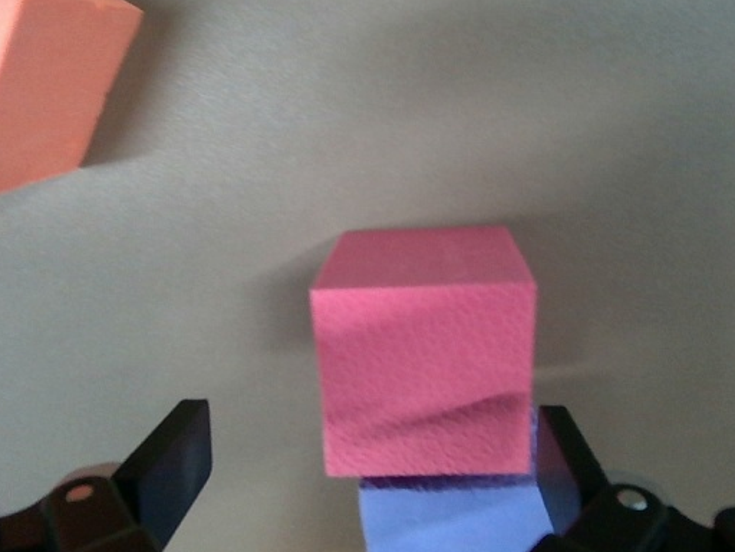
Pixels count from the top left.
Q: How far do the arm's fingertips sit from the pink block @ x=425, y=311?
1) 0.4cm
2) 0.9cm
3) 2.0cm
4) 4.3cm
A: 4
